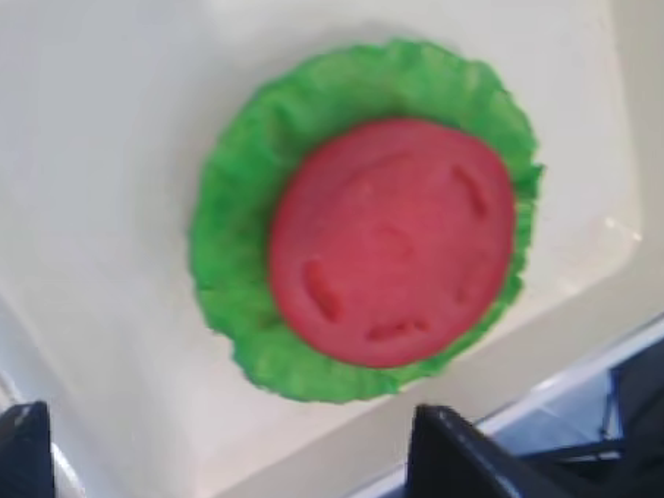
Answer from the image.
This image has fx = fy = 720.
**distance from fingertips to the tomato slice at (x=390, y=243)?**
roughly 107 mm

